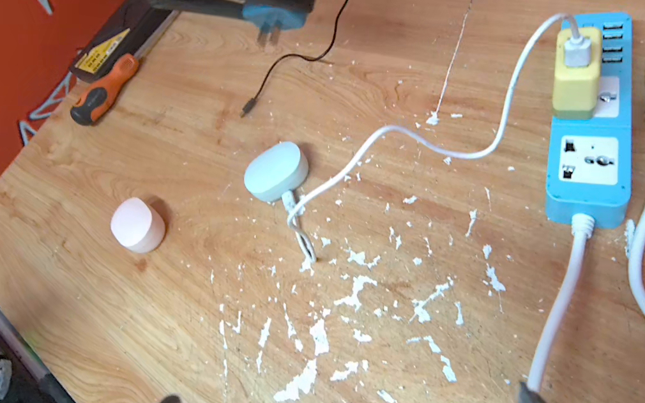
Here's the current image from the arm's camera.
**Please determine how far apart the spot at pixel column 459, row 121 and the spot at pixel column 84, row 145 are. In millimetres, please.**
478

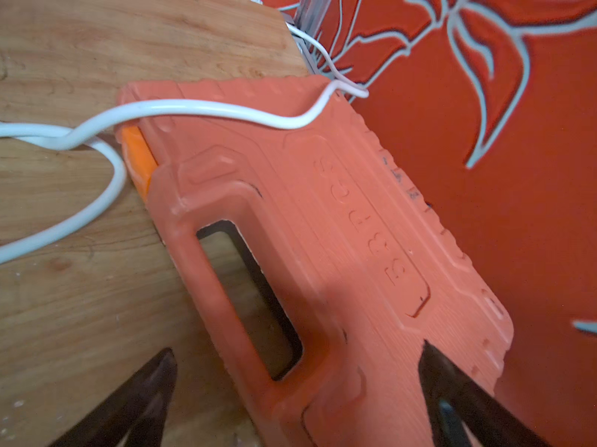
**Please determine how far apart the spot at pixel column 574, row 326 and the spot at pixel column 61, row 257 are. In millimetres, please.**
384

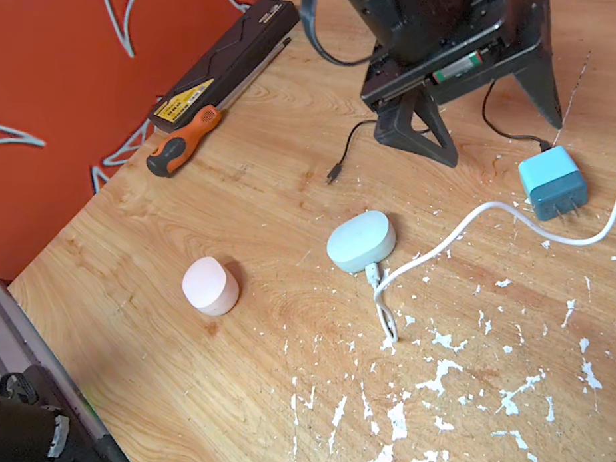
**Please determine how far apart the spot at pixel column 270, row 115 and the spot at pixel column 442, row 346 are. In millimetres, please.**
391

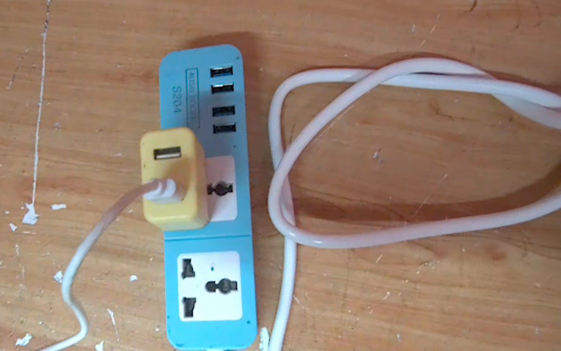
**Please determine how far apart the spot at pixel column 77, row 236 and the spot at pixel column 344, row 211 are. In millimetres, please.**
170

